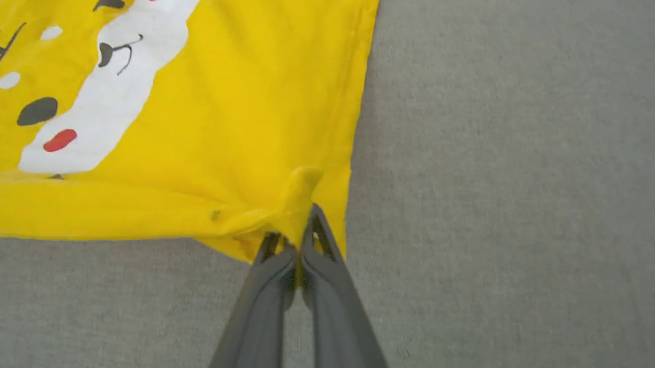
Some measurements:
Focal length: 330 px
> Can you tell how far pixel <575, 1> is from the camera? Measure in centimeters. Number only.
25.8
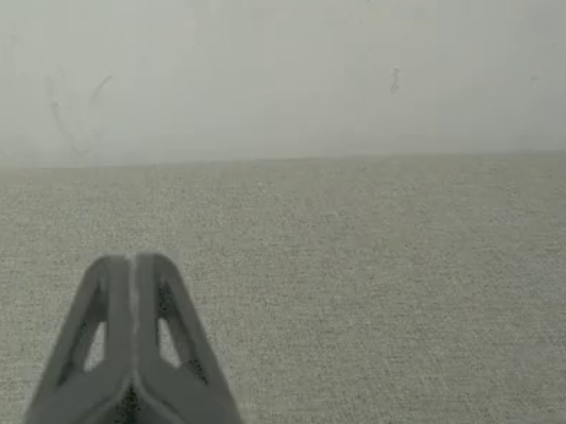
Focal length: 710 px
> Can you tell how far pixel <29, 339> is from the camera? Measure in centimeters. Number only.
29.5
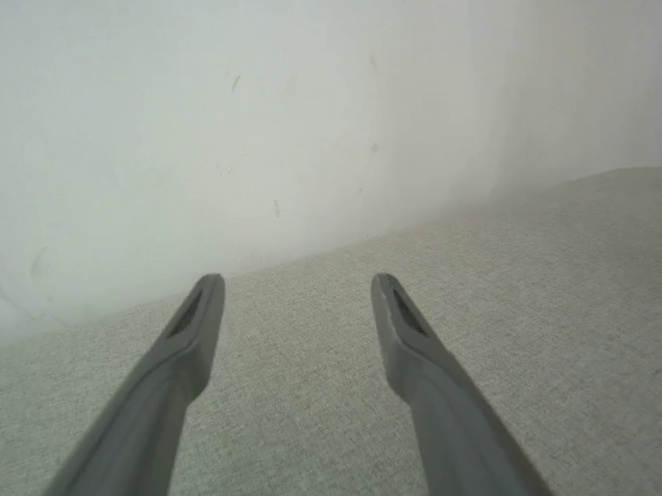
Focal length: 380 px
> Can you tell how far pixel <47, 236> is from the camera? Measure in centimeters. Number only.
31.4
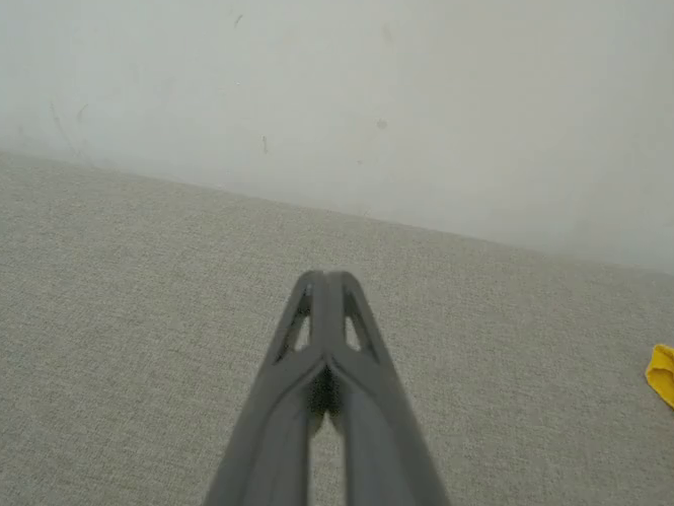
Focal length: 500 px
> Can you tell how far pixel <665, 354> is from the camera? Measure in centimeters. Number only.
31.1
